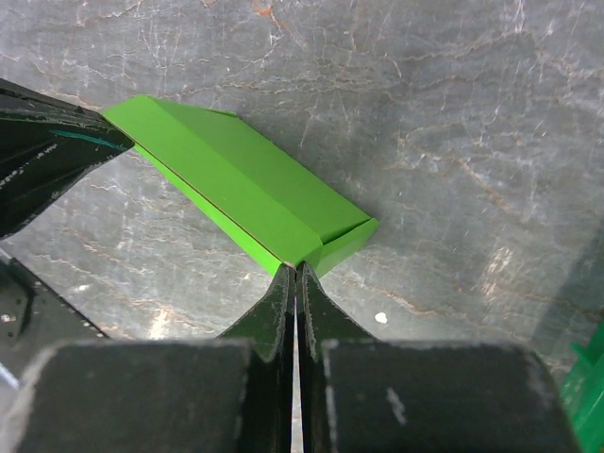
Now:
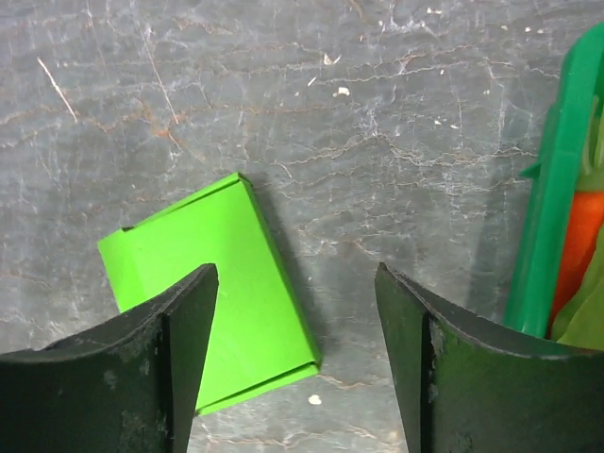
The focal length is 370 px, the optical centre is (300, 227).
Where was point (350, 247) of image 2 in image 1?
[454, 166]
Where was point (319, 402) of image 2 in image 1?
[385, 321]
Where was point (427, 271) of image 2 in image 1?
[543, 207]
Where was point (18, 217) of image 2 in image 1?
[119, 92]
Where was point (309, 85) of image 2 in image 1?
out of view
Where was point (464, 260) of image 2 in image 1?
[596, 203]
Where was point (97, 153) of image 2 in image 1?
[196, 30]
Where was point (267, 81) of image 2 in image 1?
out of view
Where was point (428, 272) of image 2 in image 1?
[544, 208]
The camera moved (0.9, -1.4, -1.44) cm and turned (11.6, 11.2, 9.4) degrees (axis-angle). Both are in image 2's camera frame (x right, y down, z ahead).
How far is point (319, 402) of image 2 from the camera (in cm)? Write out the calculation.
In image 1: (385, 321)
Lens distortion: small
Corrected for the turn = (385, 321) rotated by (-11.6, -11.2, -9.4) degrees = (336, 392)
Shift in x = 336 − 319 = 17 px
Pixels from centre = 336 − 300 = 36 px
Depth = (focal length × move right − pixels from centre × move ahead) / shift = (370 × 0.9 − 36 × (-1.44)) / 17 = (333 − (-51.84)) / 17 = 384.84 / 17 = 22.6 cm
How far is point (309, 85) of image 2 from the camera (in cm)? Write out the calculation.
In image 1: out of view, so can't triangulate
Depth ≈ 24.7 cm
